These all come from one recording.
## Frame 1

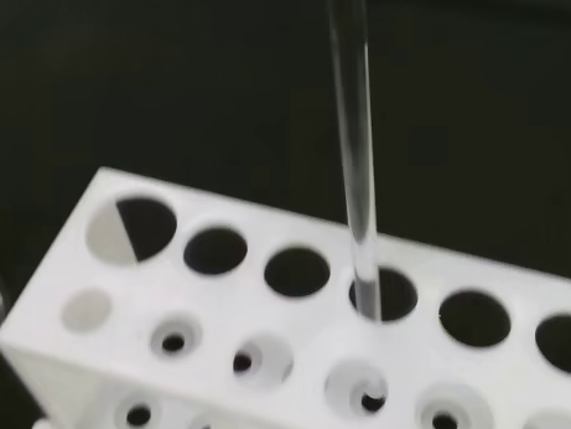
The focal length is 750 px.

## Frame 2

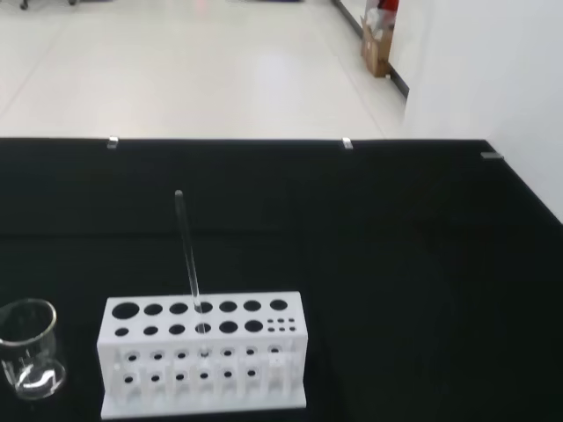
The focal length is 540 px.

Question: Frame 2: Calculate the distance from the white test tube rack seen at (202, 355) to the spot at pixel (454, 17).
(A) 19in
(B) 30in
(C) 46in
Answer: C

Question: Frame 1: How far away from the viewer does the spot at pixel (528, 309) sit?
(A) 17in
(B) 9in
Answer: B

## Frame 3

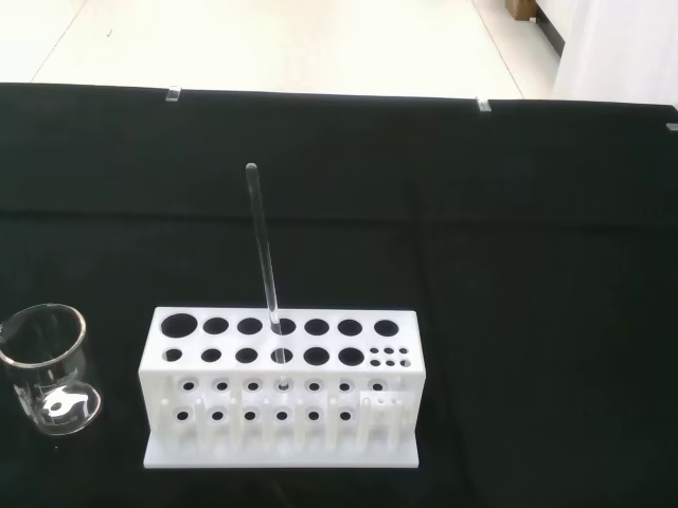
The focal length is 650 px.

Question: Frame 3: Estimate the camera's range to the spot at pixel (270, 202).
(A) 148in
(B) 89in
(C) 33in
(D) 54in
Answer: C

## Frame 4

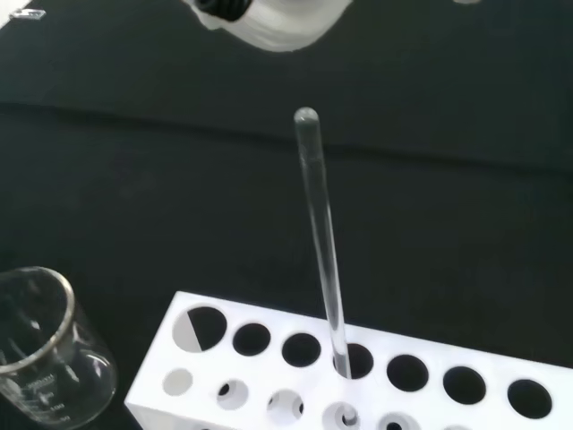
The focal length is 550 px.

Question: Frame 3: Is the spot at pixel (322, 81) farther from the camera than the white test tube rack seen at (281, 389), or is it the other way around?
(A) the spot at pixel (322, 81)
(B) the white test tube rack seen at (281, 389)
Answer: A

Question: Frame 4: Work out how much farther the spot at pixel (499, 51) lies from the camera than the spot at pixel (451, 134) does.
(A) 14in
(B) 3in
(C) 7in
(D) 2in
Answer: B

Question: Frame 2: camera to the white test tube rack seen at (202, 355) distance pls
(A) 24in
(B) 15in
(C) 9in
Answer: A

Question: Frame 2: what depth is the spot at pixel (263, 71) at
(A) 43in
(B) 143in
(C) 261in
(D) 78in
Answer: B

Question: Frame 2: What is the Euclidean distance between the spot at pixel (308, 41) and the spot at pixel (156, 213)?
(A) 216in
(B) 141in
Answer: B

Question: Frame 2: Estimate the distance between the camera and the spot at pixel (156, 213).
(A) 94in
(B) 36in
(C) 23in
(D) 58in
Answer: B

